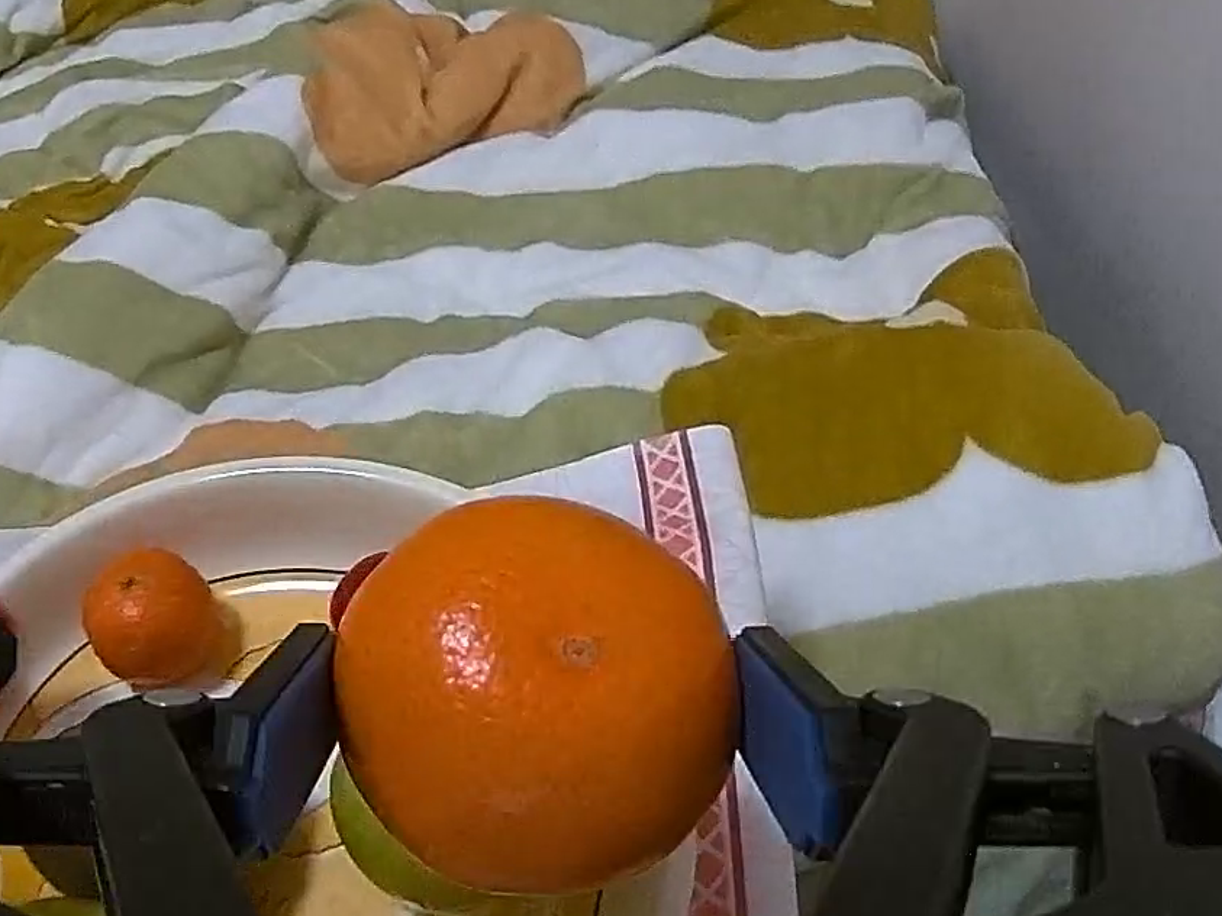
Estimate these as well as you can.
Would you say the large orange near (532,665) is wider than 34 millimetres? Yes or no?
Yes.
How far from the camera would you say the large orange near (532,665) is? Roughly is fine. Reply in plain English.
The z-distance from the camera to the large orange near (532,665) is 11 centimetres.
